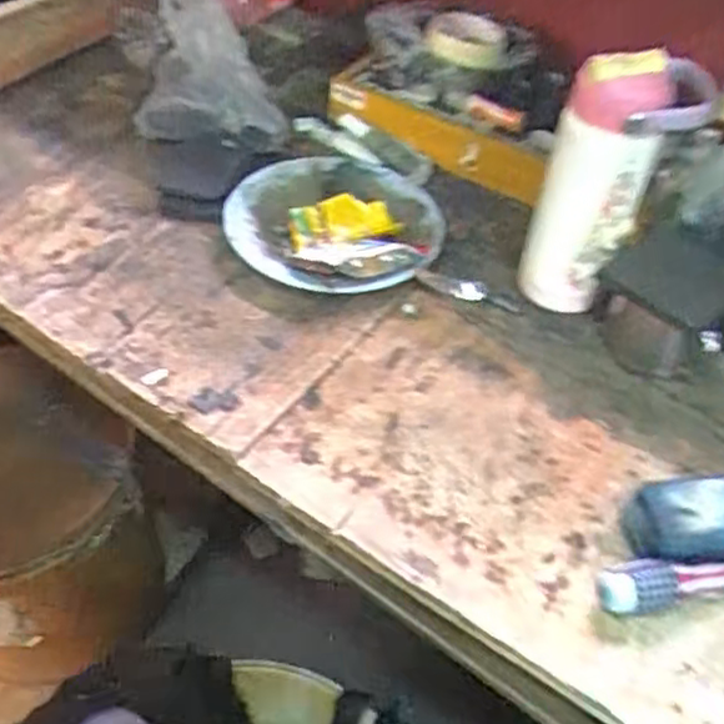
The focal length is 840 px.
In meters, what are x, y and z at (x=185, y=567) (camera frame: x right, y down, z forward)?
(-0.286, 0.332, 1.358)

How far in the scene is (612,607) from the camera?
0.541m

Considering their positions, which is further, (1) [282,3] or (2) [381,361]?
(1) [282,3]

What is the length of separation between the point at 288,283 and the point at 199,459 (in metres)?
0.166

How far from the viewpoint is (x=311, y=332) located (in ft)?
2.290

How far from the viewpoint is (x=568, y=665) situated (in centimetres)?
53.4

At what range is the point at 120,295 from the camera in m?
0.710

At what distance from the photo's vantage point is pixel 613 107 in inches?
24.97

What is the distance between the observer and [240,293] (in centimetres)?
71.4

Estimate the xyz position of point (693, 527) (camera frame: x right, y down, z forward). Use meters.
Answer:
(0.214, 0.107, 0.555)

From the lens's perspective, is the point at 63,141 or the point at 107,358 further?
the point at 63,141

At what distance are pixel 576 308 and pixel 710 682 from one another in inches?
12.67

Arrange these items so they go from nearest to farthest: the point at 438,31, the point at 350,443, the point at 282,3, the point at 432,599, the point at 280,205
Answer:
the point at 432,599 → the point at 350,443 → the point at 280,205 → the point at 438,31 → the point at 282,3

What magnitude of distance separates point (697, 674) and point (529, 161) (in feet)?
1.697

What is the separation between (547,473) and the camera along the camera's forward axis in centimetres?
63.1

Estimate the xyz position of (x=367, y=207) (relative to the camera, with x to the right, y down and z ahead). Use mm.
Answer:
(5, -142, 773)

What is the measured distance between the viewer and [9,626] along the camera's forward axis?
1.084 m

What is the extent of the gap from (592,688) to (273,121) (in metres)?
0.582

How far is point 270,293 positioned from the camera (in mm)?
714

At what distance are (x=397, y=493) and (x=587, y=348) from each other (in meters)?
0.219

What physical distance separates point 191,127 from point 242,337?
0.842 ft

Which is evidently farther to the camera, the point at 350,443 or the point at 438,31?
the point at 438,31

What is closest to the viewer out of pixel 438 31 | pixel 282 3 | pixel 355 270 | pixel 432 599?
pixel 432 599
